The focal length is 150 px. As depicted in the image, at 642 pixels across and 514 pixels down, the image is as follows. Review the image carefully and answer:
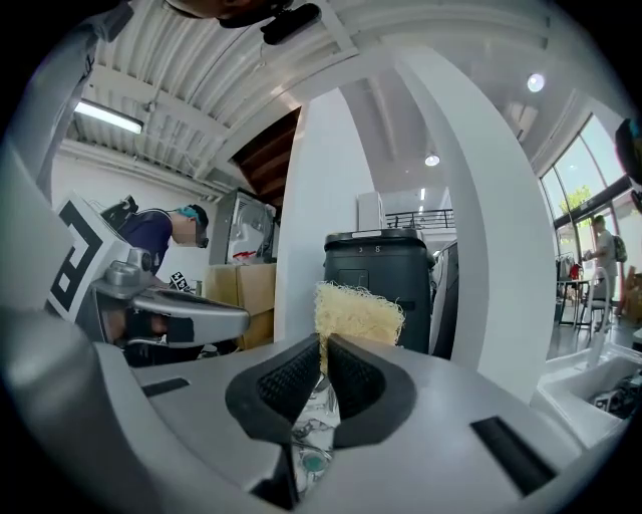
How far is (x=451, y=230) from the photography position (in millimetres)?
4142

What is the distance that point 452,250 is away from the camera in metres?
0.738

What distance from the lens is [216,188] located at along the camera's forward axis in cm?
245.6

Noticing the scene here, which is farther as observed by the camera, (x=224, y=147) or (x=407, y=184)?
(x=407, y=184)

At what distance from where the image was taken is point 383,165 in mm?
3850

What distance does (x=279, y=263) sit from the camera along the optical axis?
2.876 ft

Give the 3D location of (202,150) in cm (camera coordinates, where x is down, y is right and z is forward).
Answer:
(-181.6, -203.3, 177.1)

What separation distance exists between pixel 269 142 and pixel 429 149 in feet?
13.287

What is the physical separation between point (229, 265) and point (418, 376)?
89.6 centimetres

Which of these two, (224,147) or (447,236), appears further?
(447,236)

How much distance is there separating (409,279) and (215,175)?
3.294 metres

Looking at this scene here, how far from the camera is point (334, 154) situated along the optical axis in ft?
4.845

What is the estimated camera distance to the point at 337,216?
1438mm

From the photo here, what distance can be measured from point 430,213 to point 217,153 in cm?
621.2

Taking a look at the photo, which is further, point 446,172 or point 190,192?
point 190,192

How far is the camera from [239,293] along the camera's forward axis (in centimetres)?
70.5

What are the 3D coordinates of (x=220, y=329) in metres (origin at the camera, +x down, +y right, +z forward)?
(0.058, -0.086, 0.103)

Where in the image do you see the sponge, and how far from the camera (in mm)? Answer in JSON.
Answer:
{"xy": [358, 313], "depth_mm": 105}
